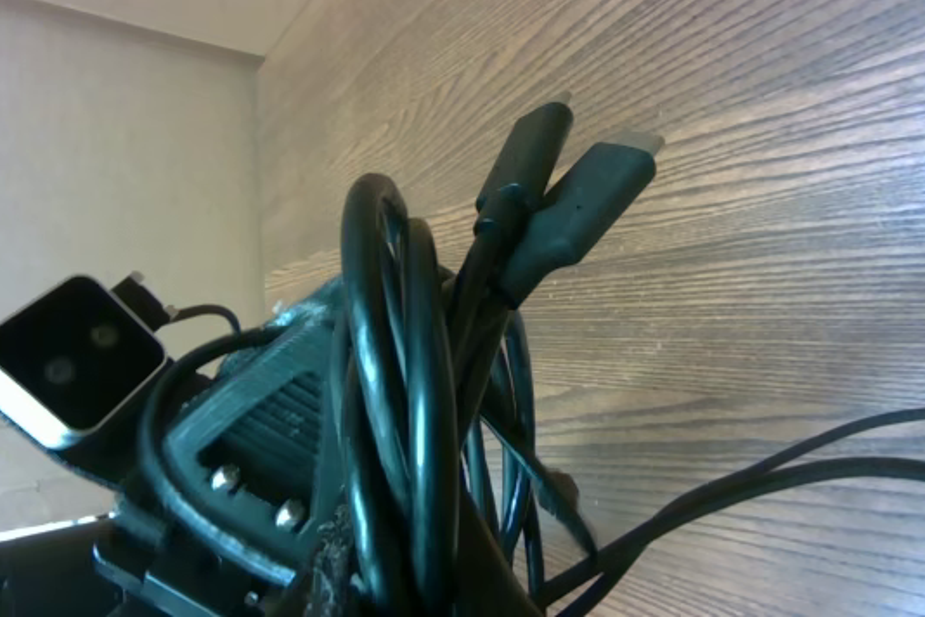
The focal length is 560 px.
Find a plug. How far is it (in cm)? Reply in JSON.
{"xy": [610, 175], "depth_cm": 10.3}
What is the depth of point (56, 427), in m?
0.166
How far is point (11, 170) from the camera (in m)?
0.828
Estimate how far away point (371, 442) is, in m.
0.074
